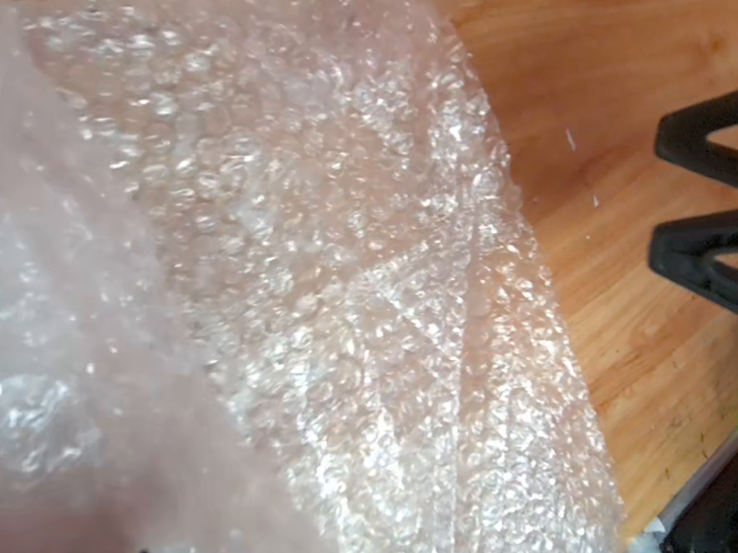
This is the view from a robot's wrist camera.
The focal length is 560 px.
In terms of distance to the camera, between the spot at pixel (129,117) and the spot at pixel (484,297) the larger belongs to the spot at pixel (484,297).
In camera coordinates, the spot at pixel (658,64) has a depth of 37 centimeters.
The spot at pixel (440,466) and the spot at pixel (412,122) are 13 centimeters apart.
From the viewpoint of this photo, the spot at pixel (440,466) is 23 centimeters away.
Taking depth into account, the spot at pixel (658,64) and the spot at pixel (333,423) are 30 centimeters apart.
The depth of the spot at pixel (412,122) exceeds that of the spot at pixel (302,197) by 4 centimeters.
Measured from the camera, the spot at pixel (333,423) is 20 centimeters away.
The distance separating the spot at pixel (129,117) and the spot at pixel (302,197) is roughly 7 centimeters.
